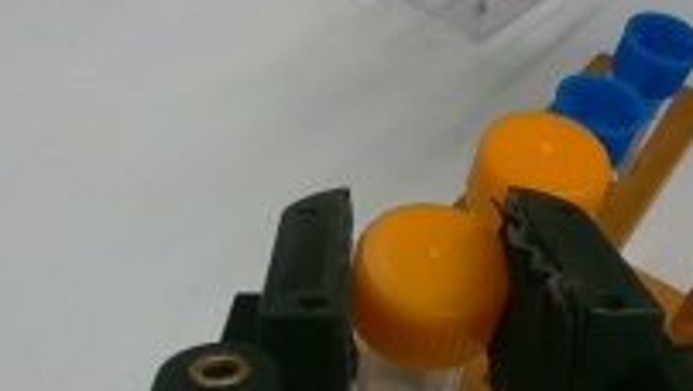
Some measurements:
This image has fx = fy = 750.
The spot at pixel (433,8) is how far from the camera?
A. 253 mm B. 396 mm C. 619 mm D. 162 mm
B. 396 mm
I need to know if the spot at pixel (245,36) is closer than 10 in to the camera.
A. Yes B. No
B. No
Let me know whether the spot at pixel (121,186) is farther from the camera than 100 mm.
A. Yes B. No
A. Yes
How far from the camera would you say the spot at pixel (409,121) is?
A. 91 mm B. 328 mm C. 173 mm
B. 328 mm
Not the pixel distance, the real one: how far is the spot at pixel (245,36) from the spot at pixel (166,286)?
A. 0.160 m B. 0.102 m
A. 0.160 m
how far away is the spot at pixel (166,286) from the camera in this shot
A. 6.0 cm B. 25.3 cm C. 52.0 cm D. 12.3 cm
B. 25.3 cm
